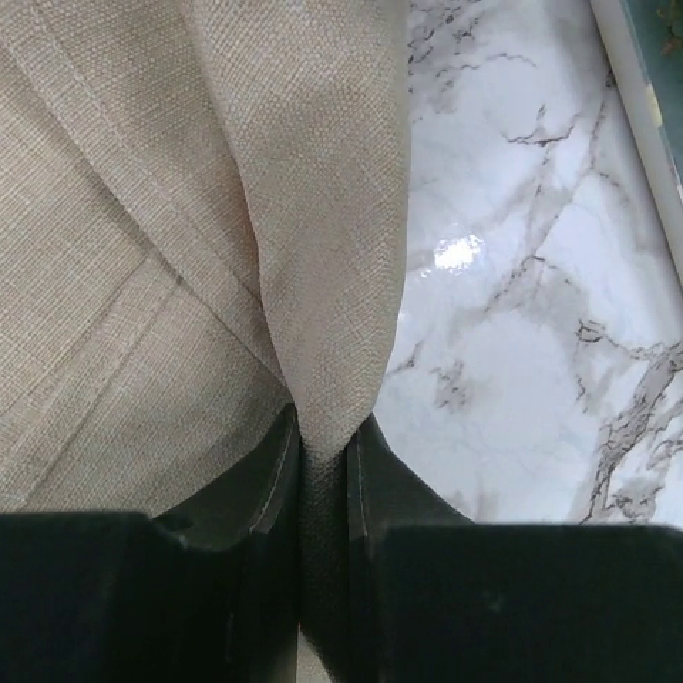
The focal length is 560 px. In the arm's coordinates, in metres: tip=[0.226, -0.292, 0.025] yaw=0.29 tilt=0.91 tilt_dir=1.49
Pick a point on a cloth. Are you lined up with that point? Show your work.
Cloth: at (152, 192)
Spot straight below the gripper: (318, 413)
Offset right in the image ≈ -0.044 m
Offset up in the image ≈ 0.056 m
Image right, in the arm's axes = (cos(yaw), sin(yaw)) = (cos(0.29), sin(0.29)) = (0.958, 0.286)
Image up, in the arm's axes = (-sin(yaw), cos(yaw)) = (-0.286, 0.958)
Move = offset right × image right + offset up × image up = -0.044 × (0.958, 0.286) + 0.056 × (-0.286, 0.958) = (-0.058, 0.041) m
Target = tip + move = (0.226, -0.292) + (-0.058, 0.041) = (0.168, -0.251) m
Distance to move = √((-0.058)² + 0.041²) = 0.071 m
Lined up (within 0.02 m)? 0.071 ≥ 0.02, so no
